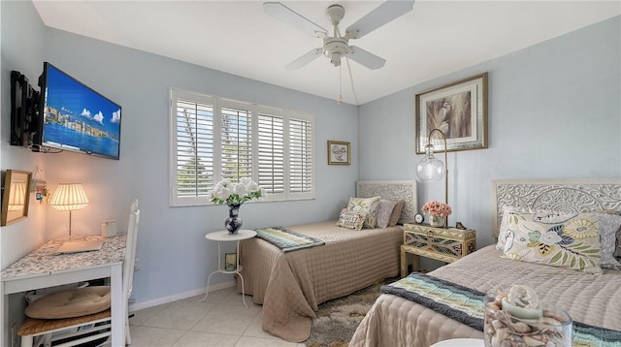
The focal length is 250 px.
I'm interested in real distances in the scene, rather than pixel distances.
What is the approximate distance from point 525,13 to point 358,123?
2489 mm

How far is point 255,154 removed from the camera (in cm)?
313

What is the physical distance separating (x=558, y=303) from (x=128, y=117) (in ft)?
11.3

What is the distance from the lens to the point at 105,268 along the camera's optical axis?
151 centimetres

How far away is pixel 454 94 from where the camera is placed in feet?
9.55

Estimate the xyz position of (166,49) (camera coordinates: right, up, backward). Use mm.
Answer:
(-1425, 1224, -2449)

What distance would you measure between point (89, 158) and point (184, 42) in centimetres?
136

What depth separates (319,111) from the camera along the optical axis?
3.76 m

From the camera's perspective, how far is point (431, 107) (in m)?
3.14

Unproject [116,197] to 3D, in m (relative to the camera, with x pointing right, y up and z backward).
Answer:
(-1.82, -0.22, -2.33)

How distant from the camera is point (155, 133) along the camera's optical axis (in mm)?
2527

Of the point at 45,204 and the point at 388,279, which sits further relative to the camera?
the point at 388,279

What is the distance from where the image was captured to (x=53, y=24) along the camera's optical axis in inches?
81.2

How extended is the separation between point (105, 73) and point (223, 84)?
1088 millimetres

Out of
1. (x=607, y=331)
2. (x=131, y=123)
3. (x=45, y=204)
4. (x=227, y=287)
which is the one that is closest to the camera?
(x=607, y=331)

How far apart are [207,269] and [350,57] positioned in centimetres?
262

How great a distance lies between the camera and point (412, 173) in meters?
3.36

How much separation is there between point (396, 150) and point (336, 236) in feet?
5.29

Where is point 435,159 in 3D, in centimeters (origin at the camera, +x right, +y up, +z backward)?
(138, 16, -274)

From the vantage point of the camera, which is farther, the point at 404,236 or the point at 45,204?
the point at 404,236

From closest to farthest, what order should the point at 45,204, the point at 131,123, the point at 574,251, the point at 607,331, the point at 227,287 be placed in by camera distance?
the point at 607,331 → the point at 574,251 → the point at 45,204 → the point at 131,123 → the point at 227,287

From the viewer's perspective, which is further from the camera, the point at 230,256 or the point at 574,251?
the point at 230,256

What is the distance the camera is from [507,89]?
8.24ft
